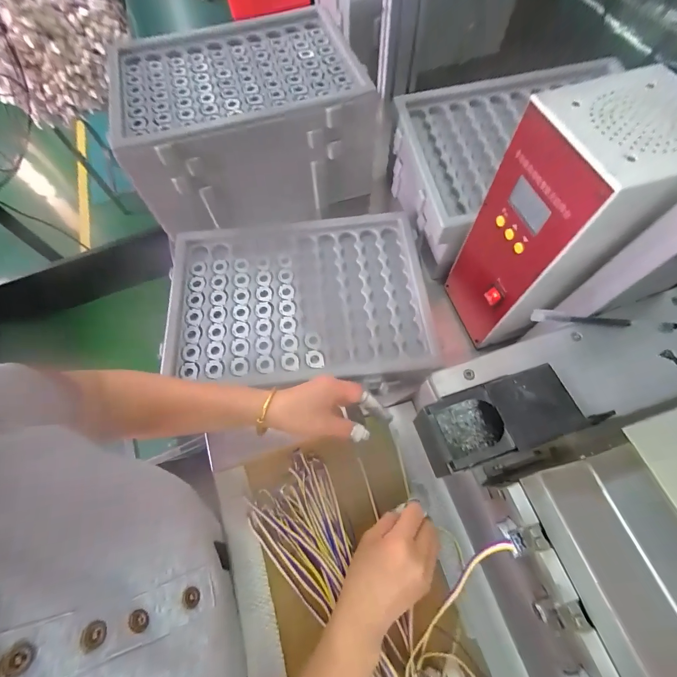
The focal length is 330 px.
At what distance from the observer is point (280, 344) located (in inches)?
18.85

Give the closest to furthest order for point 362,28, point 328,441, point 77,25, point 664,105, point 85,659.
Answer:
point 85,659 < point 664,105 < point 328,441 < point 362,28 < point 77,25

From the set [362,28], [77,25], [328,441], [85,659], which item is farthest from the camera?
[77,25]

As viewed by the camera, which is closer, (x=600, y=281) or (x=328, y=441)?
(x=600, y=281)

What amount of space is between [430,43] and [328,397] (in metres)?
0.923

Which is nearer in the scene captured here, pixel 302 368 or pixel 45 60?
pixel 302 368

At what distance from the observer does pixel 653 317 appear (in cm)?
34.9

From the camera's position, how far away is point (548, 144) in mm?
282

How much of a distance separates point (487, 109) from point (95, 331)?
1008 mm

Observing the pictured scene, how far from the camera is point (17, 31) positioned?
1018 millimetres

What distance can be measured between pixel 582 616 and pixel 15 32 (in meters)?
1.829

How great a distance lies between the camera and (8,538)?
0.169m

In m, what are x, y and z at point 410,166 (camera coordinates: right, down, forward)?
(0.128, -0.309, 0.583)

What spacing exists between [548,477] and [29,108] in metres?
2.009

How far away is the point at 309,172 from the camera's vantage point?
0.562 m

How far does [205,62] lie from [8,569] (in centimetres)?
71.6

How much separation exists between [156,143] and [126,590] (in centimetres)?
51.3

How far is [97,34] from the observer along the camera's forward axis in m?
1.071

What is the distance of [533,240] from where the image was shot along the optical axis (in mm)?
327

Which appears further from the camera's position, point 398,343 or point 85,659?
point 398,343

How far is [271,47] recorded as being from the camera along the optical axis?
22.77 inches

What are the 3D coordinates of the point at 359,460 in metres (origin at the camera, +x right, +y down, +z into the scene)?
(0.027, 0.153, 0.411)

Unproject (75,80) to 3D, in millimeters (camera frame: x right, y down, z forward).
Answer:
(-905, -890, 1123)
